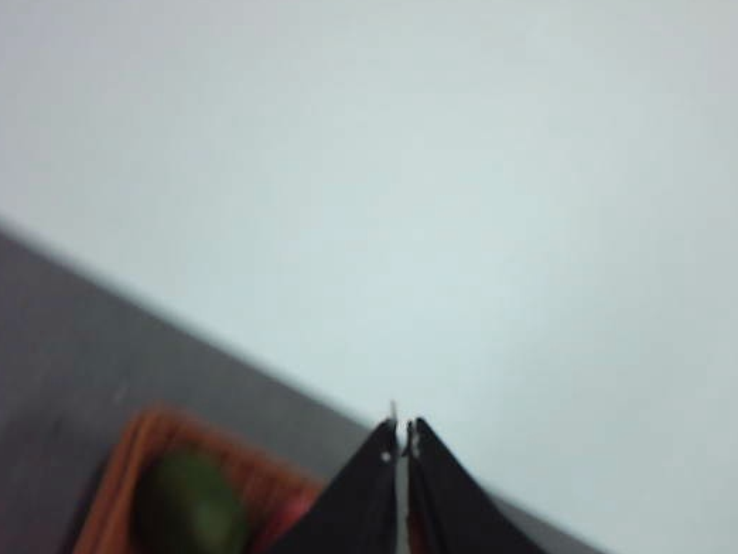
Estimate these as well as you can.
Q: how far is pixel 478,441 from pixel 547,508 in real life
I need it in cm.
A: roughly 16.2 cm
Q: Need the farther of pixel 547,508 and pixel 407,50 from the camera.
A: Probably pixel 547,508.
Q: If I'm looking through this camera, how far away is pixel 526,250 in cm?
A: About 77.6 cm.
Q: Please tell me the depth of pixel 604,44 as seen from the camera. I need it in cm.
A: Close to 71.4 cm.
Q: Estimate how far pixel 277,404 lies from pixel 604,44 in the physical scene. I need it in cm.
A: I'd say 54.1 cm.
Q: Depth of pixel 277,404 from the viewer in cm?
A: Approximately 70.5 cm.
Q: Say how much deeper pixel 478,441 sits than pixel 58,129. I need it in cm.
A: Pixel 478,441 sits 18.6 cm further back.
